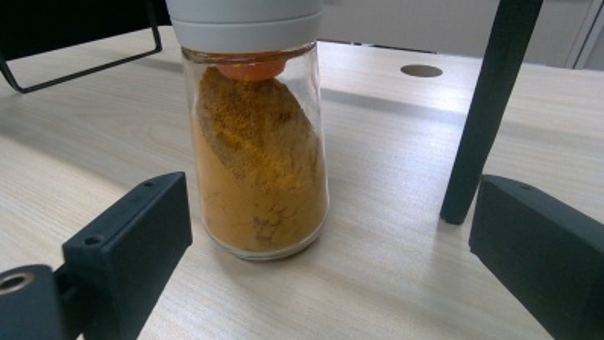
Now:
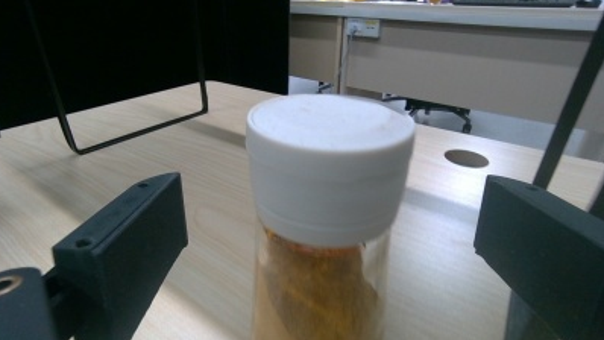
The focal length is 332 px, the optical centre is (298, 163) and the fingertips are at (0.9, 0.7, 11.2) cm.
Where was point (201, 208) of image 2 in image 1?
[155, 126]
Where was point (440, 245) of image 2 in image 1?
[396, 136]
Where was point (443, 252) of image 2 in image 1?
[398, 141]
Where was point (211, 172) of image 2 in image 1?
[168, 98]
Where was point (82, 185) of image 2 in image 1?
[27, 117]
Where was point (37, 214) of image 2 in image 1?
out of view
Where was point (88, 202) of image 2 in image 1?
[35, 130]
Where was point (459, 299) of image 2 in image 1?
[411, 174]
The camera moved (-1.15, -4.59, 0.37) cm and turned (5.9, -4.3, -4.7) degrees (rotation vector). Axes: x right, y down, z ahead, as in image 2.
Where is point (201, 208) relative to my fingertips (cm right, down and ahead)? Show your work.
In image 1: (155, 126)
Lens distortion: small
Without the rotation = (155, 126) rotated by (-5.9, 4.3, 4.7) degrees = (187, 151)
Disparity in y = 151 − 208 = -57 px
Pixels from centre = 151 − 163 = -12 px
Depth = (focal length × move down − pixels from centre × move ahead) / disparity = (332 × (-4.59) − (-12) × 0.37) / (-57) = (-1523.88 − (-4.44)) / (-57) = -1519.44 / (-57) = 26.7 cm
Right of the camera = (x − centre x) × depth / focal length = (201 − 298) × 26.7 / 332 = -7.8 cm
Down from the camera = (y − centre y) × depth / focal length = (208 − 163) × 26.7 / 332 = 3.6 cm
Offset = (right, down, depth) − fingertips = (-7.8, 3.6, 26.7) − (0.9, 0.7, 11.2) = (-8.7, 2.9, 15.5) cm
Would the fingertips close on that exact spot? no
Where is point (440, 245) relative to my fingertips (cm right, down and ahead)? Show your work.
In image 1: (396, 136)
Lens distortion: small
Without the rotation = (396, 136) rotated by (-5.9, 4.3, 4.7) degrees = (424, 179)
Disparity in y = 179 − 245 = -66 px
Pixels from centre = 179 − 163 = 16 px
Depth = (focal length × move down − pixels from centre × move ahead) / disparity = (332 × (-4.59) − 16 × 0.37) / (-66) = (-1523.88 − 5.92) / (-66) = -1529.8 / (-66) = 23.2 cm
Right of the camera = (x − centre x) × depth / focal length = (440 − 298) × 23.2 / 332 = 9.9 cm
Down from the camera = (y − centre y) × depth / focal length = (245 − 163) × 23.2 / 332 = 5.7 cm
Offset = (right, down, depth) − fingertips = (9.9, 5.7, 23.2) − (0.9, 0.7, 11.2) = (9.0, 5.0, 12.0) cm
Would the fingertips close on that exact spot? no
